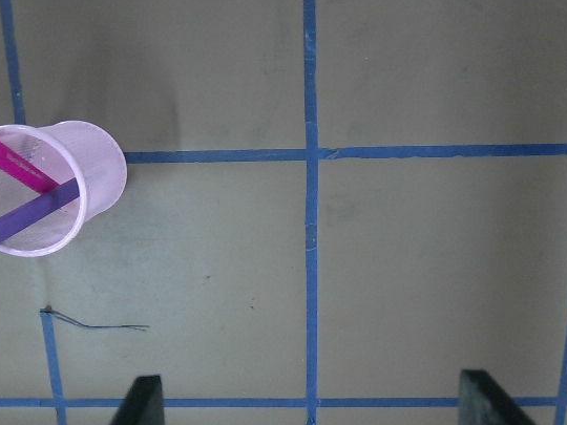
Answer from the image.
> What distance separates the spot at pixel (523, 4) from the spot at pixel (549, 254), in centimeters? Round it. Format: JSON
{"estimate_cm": 21}
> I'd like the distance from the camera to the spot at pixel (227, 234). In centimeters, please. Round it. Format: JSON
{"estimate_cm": 43}
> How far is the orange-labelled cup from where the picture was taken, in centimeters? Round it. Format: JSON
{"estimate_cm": null}
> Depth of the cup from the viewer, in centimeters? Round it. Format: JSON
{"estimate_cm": 36}
